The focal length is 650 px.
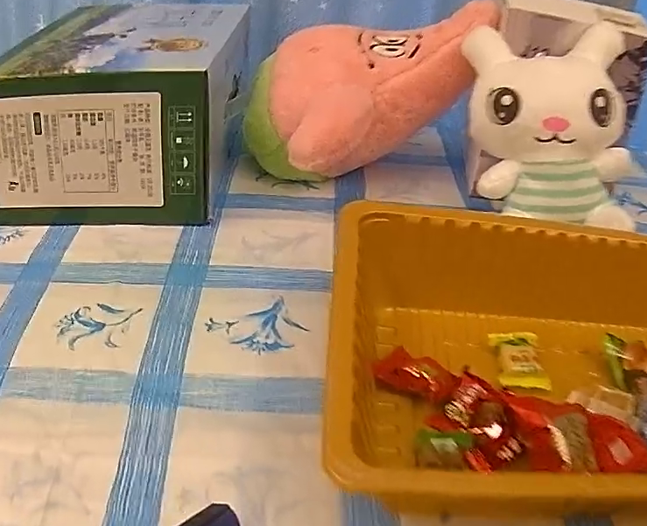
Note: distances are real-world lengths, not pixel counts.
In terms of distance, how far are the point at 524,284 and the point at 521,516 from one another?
170 millimetres

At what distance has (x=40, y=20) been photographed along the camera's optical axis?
862mm

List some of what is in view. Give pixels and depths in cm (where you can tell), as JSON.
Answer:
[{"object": "white bunny plush", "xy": [554, 129], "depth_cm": 46.3}, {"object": "orange tray", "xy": [370, 291]}, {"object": "green box", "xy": [108, 115], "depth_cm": 47.1}, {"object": "pink plush", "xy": [362, 89], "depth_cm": 53.5}, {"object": "yellow-green candy", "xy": [516, 361], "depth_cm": 38.6}]

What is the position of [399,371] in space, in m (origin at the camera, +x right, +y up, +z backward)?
(0.043, -0.062, -0.370)

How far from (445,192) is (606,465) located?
0.34 m

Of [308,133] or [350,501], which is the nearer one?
[350,501]

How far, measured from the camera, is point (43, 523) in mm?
293

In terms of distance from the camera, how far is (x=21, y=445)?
33.3cm

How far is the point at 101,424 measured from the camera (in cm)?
35.0

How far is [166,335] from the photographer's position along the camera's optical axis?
0.41m

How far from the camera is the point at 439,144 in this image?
683 mm

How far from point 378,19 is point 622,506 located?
66.2 cm

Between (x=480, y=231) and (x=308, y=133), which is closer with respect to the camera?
(x=480, y=231)

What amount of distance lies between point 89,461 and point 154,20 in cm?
44.1

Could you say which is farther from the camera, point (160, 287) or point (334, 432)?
point (160, 287)

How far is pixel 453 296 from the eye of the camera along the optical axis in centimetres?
43.2

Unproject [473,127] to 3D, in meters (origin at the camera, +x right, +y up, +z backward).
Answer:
(0.116, 0.110, -0.505)

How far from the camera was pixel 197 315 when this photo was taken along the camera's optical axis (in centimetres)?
43.0
